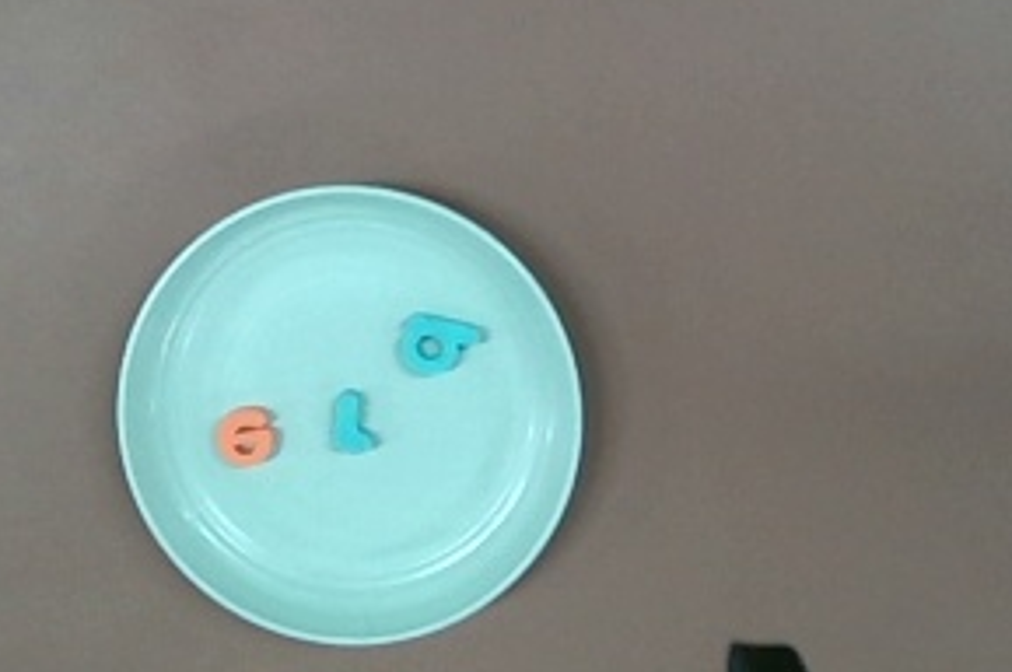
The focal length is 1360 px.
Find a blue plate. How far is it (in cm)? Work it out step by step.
Location: (362, 316)
Endpoints: (120, 414), (579, 414)
Size in the image = 579 - 120 = 459 px
True size ≈ 19.8 cm
Distance = focal length × true size / size in the image = 1360 × 19.8 / 459 = 58.7 cm
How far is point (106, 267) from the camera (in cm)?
60.4
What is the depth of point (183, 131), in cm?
59.7
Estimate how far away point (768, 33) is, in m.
0.575
